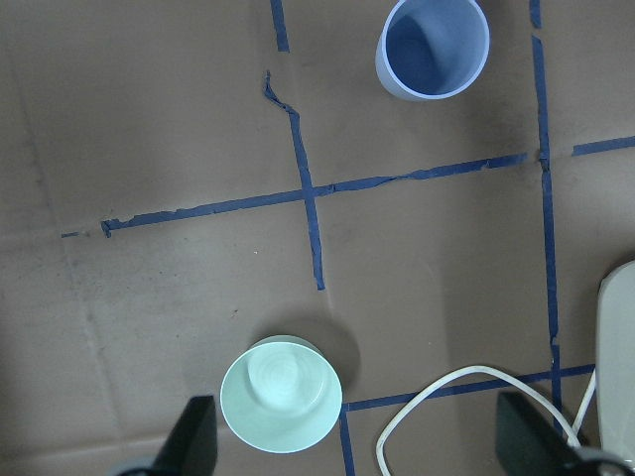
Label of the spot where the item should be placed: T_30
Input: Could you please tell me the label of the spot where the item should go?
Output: The item should go to the spot labelled T_30.
Input: depth of the surface at 176,102
No need to be exact. Tell me briefly.
Output: 0.43 m from the camera.
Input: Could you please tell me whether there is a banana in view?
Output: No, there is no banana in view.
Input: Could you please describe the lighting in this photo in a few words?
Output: Rather dim, with soft shadows
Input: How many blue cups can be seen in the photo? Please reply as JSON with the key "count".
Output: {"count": 1}
Input: So how far away from us is the table located at 358,440 in this picture? No need to be exact. Tell me briefly.
Output: It's about 0.51 m away.
Input: Distance of the surface at 96,74 from the lens? No need to be exact. Tell me briefly.
Output: I'd say 0.43 m.
Input: How much distance separates the camera from the surface at 272,262? No need to be exact. Tell me briefly.
Output: Close to 0.47 m.
